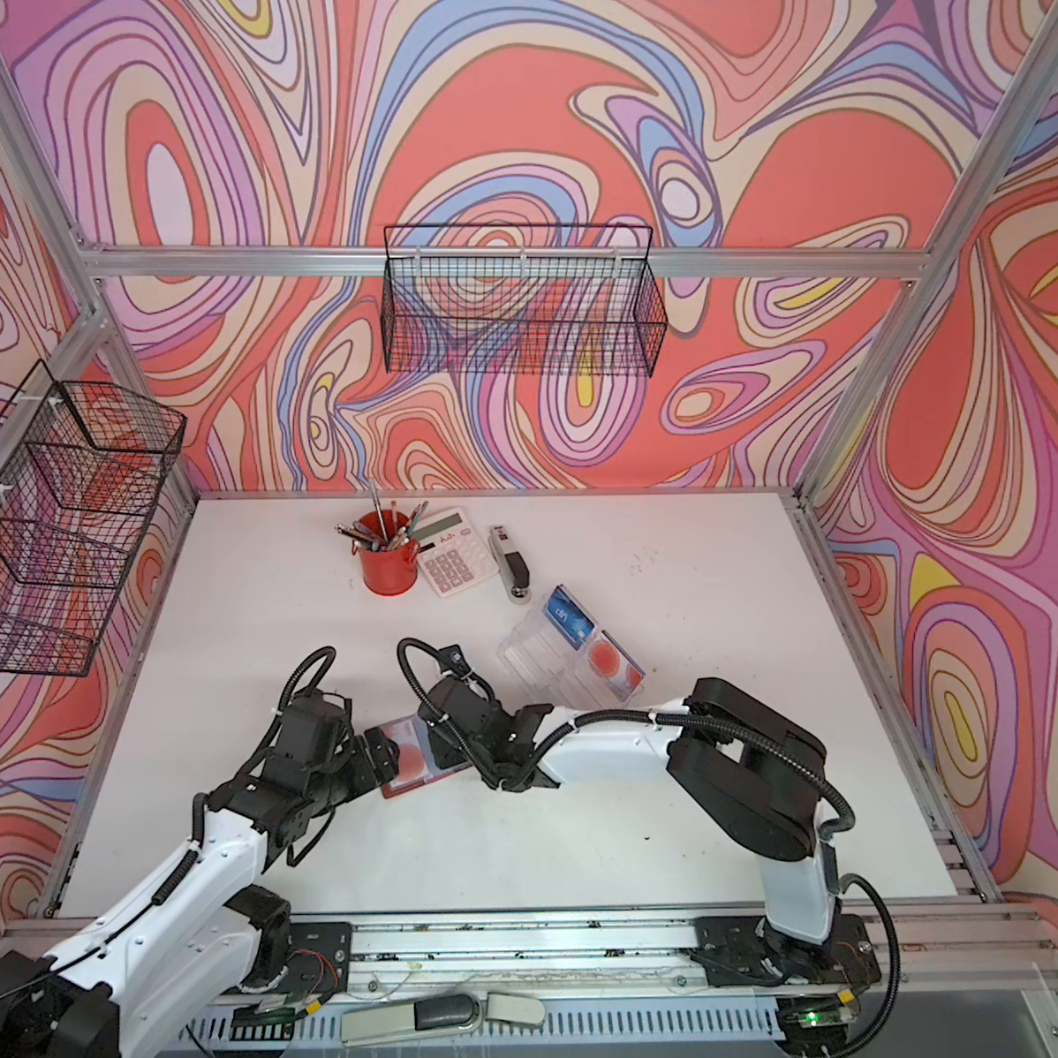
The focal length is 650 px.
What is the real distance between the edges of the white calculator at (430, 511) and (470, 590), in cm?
16.0
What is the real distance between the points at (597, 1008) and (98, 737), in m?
0.78
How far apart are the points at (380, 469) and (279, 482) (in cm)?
20.3
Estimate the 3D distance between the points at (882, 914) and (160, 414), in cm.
106.2
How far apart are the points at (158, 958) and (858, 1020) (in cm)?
71.8
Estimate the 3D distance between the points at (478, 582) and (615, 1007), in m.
0.61
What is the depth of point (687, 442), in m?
1.21
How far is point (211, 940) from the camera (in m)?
0.59
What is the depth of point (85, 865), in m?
0.84
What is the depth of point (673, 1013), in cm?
71.8
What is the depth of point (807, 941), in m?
0.63
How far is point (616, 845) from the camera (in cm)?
83.4
